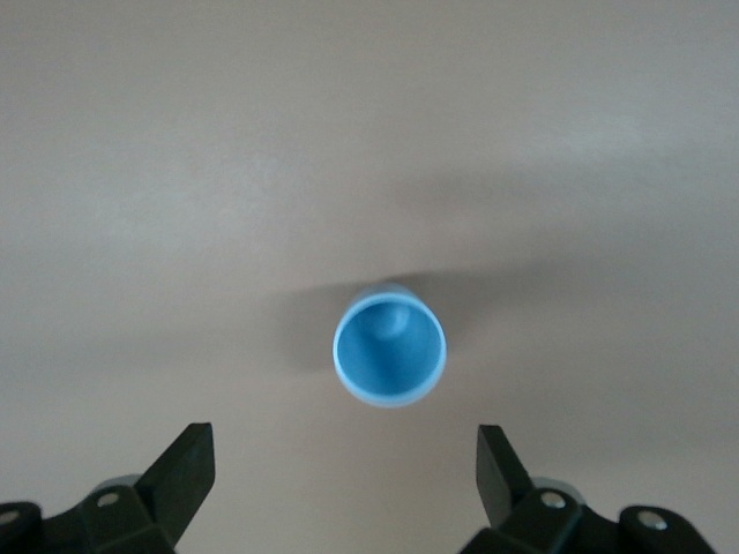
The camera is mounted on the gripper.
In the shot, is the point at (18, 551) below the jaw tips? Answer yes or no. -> Yes.
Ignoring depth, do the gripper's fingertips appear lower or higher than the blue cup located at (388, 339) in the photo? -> The gripper's fingertips are lower in the photo.
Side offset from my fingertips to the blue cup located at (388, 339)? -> 24 mm to the right, approximately.
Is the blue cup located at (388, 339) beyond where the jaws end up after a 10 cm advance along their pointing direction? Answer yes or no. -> yes
